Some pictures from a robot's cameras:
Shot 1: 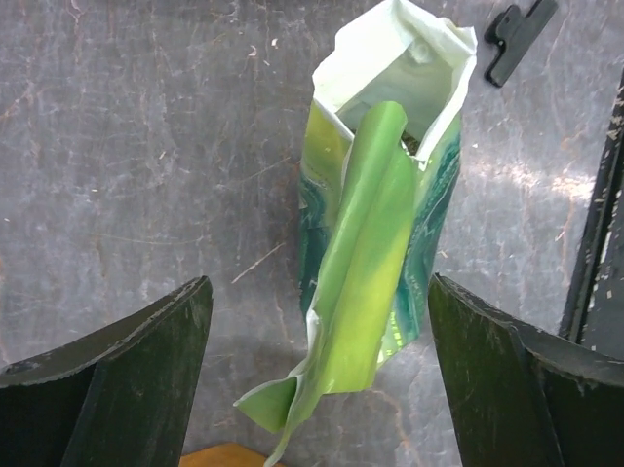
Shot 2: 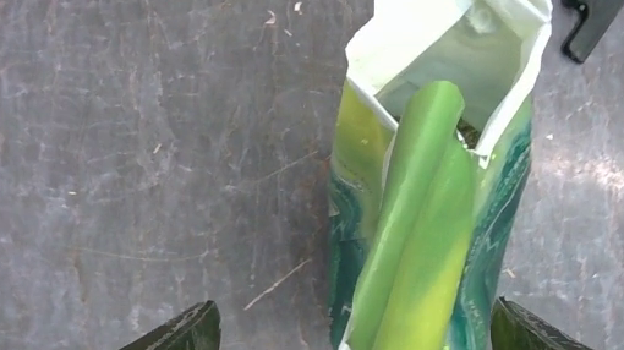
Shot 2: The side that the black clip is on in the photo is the right.
